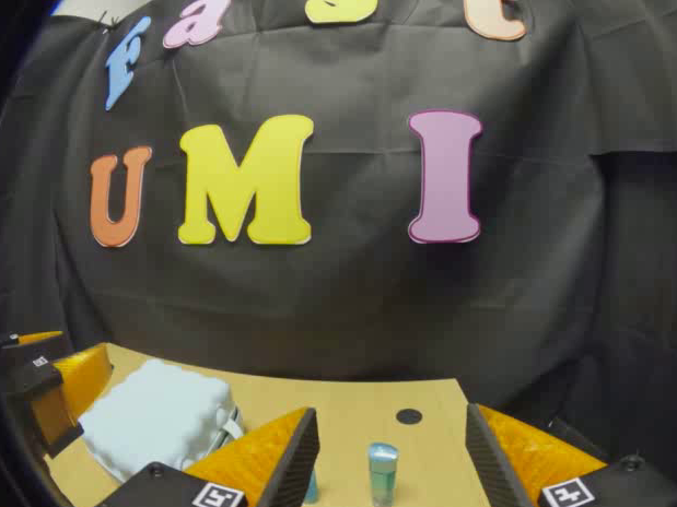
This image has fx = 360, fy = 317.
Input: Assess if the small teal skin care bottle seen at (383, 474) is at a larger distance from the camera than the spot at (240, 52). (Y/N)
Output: N
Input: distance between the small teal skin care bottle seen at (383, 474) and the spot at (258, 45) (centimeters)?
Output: 100.2
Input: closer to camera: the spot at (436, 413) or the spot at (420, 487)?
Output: spot at (420, 487)
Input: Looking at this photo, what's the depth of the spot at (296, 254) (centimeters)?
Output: 79.1
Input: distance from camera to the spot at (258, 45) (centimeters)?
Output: 73.0
